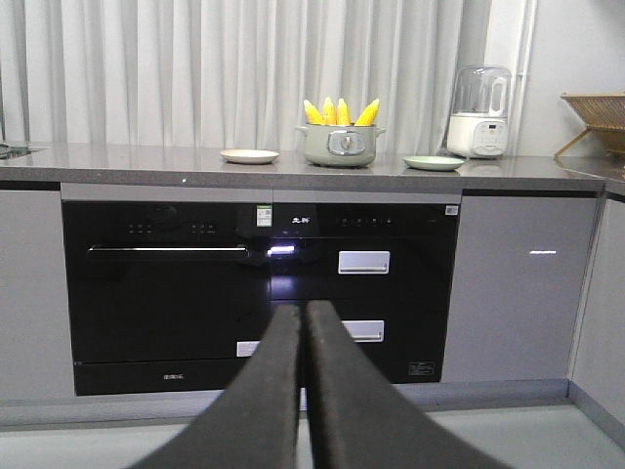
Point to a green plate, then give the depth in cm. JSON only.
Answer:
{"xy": [433, 162], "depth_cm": 161.7}

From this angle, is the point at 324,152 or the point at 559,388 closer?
the point at 324,152

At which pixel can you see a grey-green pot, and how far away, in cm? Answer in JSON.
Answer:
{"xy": [339, 147], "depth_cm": 150.5}

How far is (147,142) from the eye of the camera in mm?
1979

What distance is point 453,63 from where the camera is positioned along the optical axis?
201.9 cm

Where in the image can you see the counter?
(116,156)

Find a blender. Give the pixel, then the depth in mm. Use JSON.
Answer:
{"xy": [479, 111], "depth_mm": 1983}

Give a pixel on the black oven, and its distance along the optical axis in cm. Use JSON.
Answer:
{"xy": [166, 292], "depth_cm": 146.3}

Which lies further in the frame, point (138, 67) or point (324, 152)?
point (138, 67)

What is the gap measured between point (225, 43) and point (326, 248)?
958 mm

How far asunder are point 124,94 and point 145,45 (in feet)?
0.687

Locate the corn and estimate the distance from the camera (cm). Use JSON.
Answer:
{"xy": [341, 109], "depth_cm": 168.1}

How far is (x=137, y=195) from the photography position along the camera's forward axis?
1.383 metres

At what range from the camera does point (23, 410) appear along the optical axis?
59.46 inches

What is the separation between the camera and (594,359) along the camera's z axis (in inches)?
63.07

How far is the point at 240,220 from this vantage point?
144.3 cm

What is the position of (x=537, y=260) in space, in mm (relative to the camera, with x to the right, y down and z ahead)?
(773, 152, 1594)

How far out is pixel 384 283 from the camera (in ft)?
5.107

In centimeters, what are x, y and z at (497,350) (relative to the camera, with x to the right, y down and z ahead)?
(67.2, 46.6, 166.8)

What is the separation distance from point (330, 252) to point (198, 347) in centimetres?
50.8

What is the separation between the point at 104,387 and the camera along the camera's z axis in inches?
59.65

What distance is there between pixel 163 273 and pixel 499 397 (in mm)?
1234

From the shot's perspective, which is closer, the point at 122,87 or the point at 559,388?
the point at 559,388
